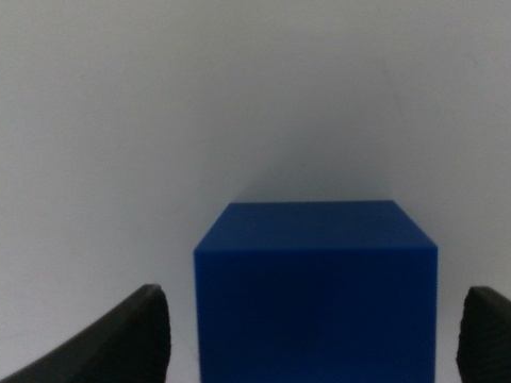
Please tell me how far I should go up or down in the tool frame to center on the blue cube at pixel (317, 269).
1.6 cm up
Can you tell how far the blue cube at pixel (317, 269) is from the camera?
Approximately 11.0 cm
